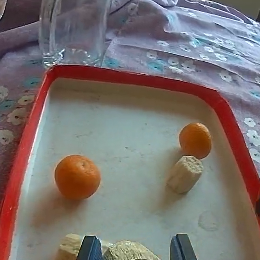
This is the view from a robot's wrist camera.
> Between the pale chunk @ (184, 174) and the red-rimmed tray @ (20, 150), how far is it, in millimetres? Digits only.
135
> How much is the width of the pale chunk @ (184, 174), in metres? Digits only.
0.024
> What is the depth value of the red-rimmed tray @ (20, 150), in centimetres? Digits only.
21.0
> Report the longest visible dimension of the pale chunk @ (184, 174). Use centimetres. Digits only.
3.6
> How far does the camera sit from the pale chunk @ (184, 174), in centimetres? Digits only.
23.8
